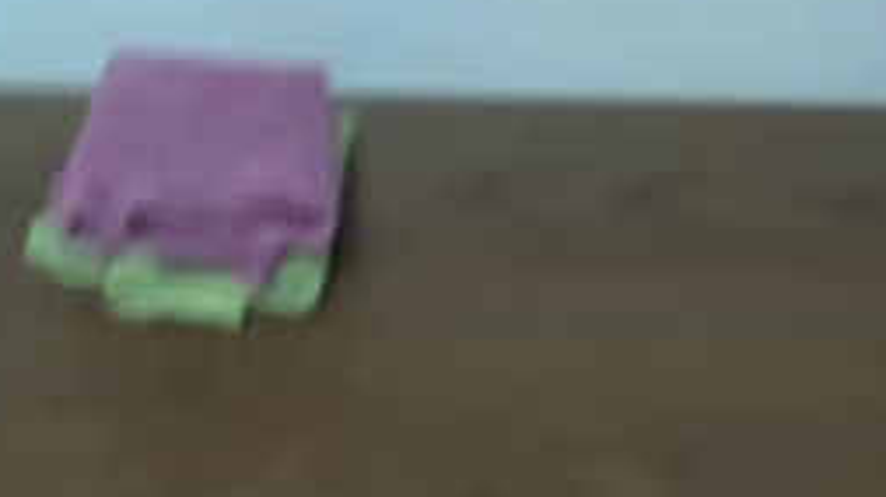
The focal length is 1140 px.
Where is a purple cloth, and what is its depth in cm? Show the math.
Location: (194, 183)
Opposite edges: (73, 159), (339, 177)
Apparent size = √((339 - 73)² + (177 - 159)²) = 267 px
Real size ≈ 11.6 cm
Distance = focal length · real size / apparent size = 1140 · 11.6 / 267 = 49.5 cm
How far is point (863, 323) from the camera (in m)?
0.512
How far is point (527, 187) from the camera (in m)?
0.608
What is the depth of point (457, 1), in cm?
68.6
